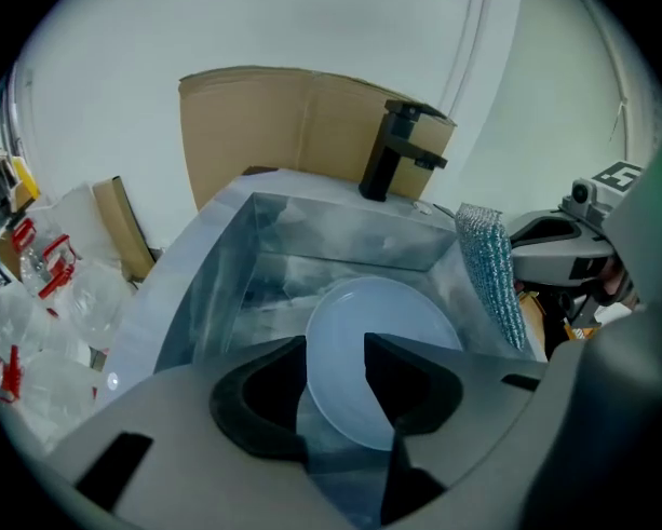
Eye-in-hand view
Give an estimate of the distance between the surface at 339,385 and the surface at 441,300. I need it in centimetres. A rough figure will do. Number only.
29

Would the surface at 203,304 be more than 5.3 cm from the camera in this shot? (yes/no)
yes

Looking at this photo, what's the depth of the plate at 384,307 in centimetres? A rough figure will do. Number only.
27

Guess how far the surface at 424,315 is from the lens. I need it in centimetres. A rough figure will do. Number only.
26

